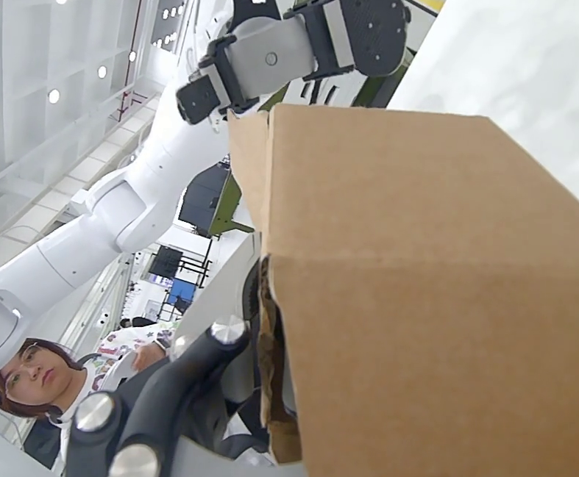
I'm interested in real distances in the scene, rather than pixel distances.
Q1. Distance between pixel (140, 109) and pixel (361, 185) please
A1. 6.9 m.

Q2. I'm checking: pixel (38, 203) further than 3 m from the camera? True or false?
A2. True.

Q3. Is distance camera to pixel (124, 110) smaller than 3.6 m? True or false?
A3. False.

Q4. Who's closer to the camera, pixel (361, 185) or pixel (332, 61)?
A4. Pixel (361, 185).

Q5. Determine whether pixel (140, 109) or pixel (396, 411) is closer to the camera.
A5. Pixel (396, 411).

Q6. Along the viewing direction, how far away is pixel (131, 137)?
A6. 5.8 m.

